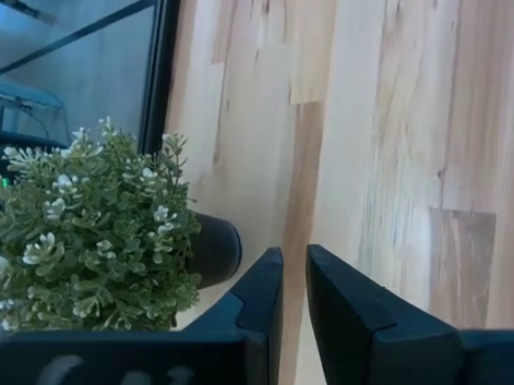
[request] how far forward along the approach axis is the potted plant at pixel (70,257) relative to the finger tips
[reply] ~3.0 inches.
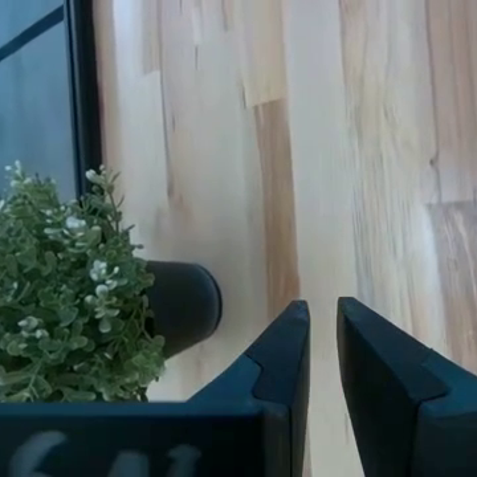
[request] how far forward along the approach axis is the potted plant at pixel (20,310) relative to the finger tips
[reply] ~3.2 inches.
